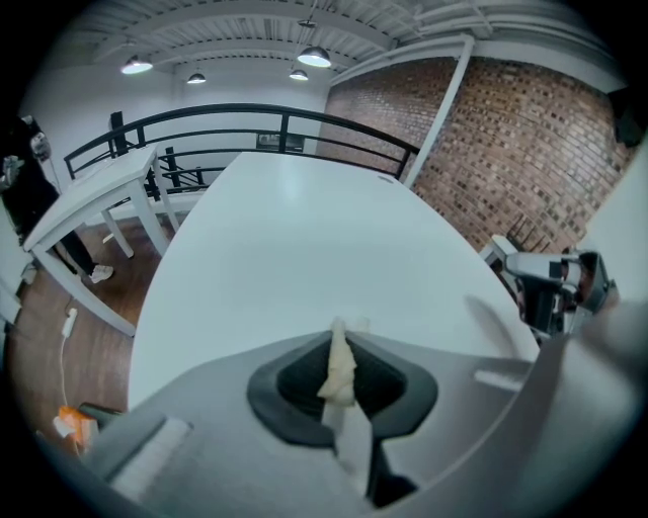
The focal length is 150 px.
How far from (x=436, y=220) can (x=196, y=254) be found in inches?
19.68

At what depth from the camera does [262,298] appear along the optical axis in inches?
4.50

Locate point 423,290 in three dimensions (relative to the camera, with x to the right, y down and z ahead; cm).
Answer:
(11.5, 4.2, 16.8)

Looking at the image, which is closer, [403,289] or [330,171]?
[403,289]

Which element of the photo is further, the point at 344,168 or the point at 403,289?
the point at 344,168

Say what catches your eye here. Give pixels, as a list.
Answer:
- twisted tissue (336, 370)

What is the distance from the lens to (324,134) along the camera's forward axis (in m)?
4.049

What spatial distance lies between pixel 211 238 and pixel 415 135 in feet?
7.625

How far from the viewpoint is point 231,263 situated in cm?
12.8

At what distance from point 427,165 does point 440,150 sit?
226mm

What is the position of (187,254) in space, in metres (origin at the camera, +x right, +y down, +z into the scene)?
(-0.140, -0.002, 0.118)

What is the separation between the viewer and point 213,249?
13.2 cm

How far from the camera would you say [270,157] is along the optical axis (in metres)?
0.396

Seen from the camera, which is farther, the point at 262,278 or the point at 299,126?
the point at 299,126

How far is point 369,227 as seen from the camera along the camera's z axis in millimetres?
239

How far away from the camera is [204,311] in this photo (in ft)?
0.300

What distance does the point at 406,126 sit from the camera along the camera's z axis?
154.0 cm

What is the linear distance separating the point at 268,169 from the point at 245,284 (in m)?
0.316
